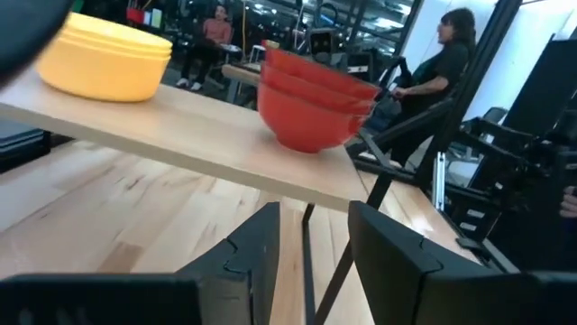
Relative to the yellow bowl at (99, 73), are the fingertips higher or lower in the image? lower
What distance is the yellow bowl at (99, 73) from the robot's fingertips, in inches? 9.3
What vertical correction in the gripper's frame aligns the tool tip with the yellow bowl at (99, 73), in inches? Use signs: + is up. 1.8
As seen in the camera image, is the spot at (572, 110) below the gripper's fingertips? no
